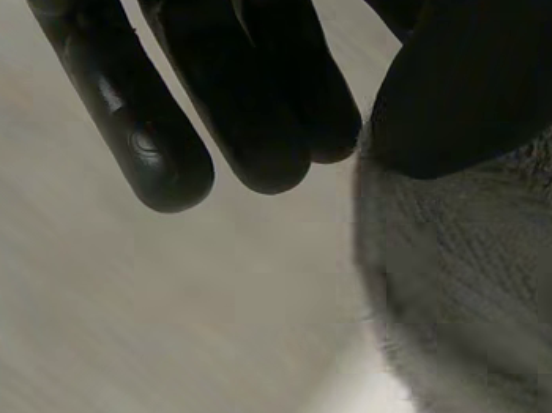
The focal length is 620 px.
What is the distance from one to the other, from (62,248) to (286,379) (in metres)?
0.247

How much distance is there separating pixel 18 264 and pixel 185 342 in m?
0.167

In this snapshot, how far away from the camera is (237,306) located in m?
0.609

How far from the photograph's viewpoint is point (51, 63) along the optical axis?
0.572 m

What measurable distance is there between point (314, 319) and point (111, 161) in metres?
0.246

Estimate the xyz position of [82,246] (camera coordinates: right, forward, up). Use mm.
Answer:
(-175, 586, -37)

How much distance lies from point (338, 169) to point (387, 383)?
0.211 metres

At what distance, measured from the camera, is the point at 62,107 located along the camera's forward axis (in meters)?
0.576

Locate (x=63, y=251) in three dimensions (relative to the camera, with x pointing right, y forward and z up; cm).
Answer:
(-19.2, 58.5, -4.1)

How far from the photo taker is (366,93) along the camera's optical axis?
614 mm

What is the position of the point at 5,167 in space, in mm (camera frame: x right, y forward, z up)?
(-239, 573, 34)

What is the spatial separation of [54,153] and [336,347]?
12.81 inches

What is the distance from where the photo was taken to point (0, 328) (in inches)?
22.94

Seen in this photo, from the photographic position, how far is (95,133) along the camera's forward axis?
1.906 ft

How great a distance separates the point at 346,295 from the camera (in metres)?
0.621

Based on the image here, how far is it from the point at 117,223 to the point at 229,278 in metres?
0.116

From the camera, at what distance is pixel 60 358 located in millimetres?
591

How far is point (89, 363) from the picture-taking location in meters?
0.595
